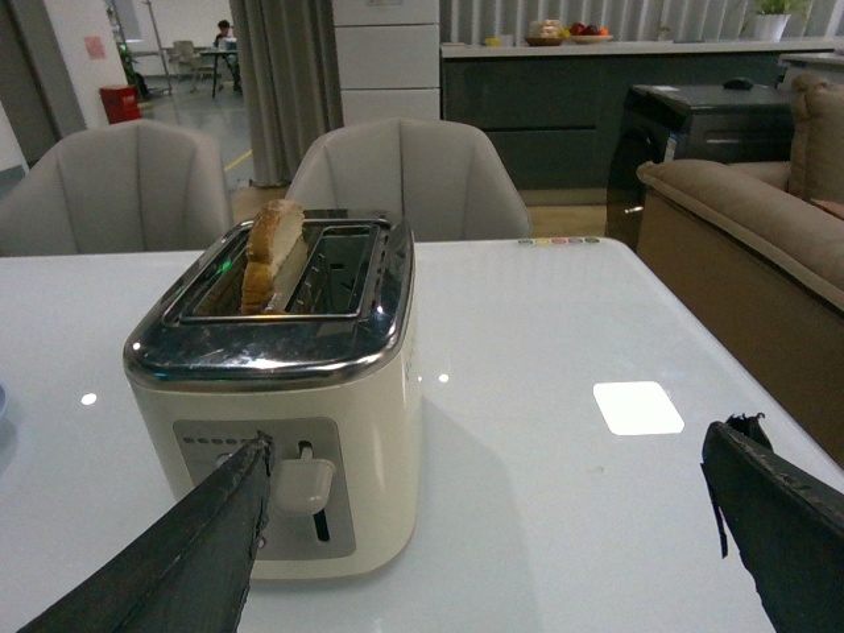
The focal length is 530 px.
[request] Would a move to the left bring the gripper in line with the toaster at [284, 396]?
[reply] Yes
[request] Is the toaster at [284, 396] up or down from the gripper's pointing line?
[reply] down
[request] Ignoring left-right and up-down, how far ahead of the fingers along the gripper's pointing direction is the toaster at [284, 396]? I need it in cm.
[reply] 12.3
